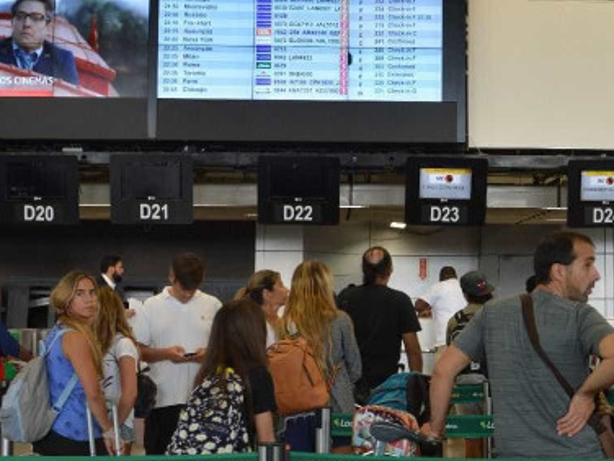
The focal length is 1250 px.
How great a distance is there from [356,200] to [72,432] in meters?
7.08

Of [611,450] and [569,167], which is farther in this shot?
[569,167]

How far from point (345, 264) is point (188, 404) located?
11.8m

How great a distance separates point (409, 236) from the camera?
16.2m

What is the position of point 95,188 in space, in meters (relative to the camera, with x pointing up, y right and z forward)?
(0.43, -2.20, 13.16)

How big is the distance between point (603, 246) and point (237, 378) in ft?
36.6

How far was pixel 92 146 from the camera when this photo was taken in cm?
1062

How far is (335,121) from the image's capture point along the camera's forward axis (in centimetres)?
978

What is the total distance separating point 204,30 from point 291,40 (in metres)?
0.68

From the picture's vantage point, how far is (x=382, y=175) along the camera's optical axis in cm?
1314

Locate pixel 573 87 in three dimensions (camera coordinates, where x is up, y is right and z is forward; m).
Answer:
(1.18, 2.20, 10.17)

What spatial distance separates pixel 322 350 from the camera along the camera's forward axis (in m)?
5.83

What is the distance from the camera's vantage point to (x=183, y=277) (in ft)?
20.7

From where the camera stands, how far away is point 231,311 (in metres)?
4.26

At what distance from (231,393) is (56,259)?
462 inches

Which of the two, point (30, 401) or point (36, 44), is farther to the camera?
point (36, 44)

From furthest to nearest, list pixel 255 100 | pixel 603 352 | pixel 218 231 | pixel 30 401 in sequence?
pixel 218 231 → pixel 255 100 → pixel 30 401 → pixel 603 352

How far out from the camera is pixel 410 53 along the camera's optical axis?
31.8 ft

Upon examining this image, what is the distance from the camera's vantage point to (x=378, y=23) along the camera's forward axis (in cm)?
967

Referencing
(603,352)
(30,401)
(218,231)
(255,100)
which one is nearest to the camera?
(603,352)

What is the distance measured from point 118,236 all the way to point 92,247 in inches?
14.0

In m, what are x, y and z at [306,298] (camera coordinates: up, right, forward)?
(-0.32, 0.00, 5.92)
